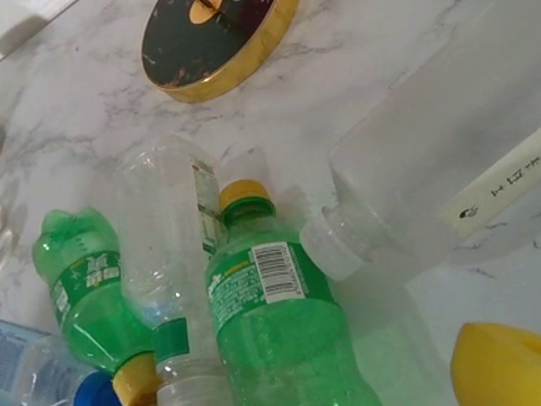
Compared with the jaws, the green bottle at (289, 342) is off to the right.
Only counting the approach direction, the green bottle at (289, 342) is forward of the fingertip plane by 0.092 m.
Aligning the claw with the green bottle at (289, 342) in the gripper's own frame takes 0.038 m to the right and 0.091 m down.
